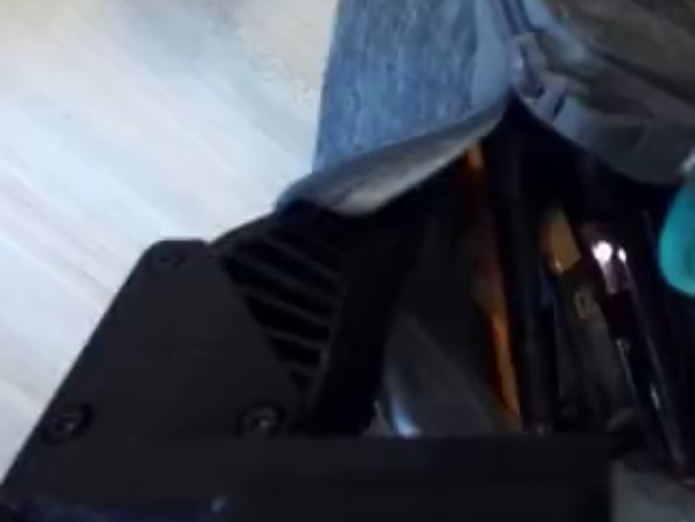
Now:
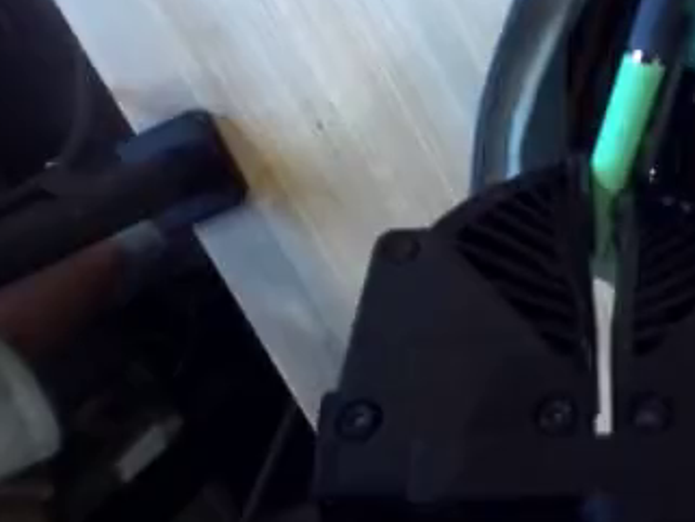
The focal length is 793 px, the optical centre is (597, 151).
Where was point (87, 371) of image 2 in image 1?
out of view
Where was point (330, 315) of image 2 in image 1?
out of view
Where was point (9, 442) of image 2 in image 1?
out of view
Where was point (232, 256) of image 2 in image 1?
out of view
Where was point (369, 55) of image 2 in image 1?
hidden
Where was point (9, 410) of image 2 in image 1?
out of view
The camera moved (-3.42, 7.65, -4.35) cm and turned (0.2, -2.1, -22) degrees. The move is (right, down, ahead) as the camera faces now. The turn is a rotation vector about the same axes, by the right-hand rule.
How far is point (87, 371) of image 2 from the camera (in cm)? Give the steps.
Match in image 1: out of view, so can't triangulate
Estimated depth: about 142.5 cm
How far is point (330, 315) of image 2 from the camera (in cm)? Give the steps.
Match in image 1: out of view, so can't triangulate
Estimated depth: about 36.7 cm
